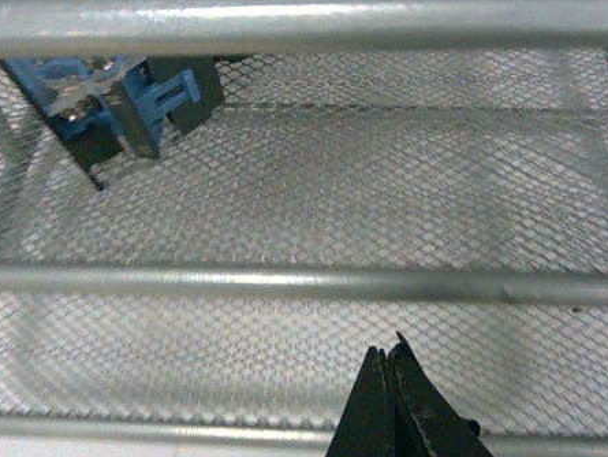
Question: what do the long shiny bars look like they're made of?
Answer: they look like they're made of metal.

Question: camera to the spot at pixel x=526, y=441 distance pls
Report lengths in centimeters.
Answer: 13.5 cm.

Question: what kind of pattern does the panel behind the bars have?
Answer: a diamond mesh pattern

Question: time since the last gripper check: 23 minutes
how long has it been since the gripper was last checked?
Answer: it's been 23 minutes since the last gripper check.

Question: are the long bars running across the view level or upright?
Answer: they're level, running from side to side.

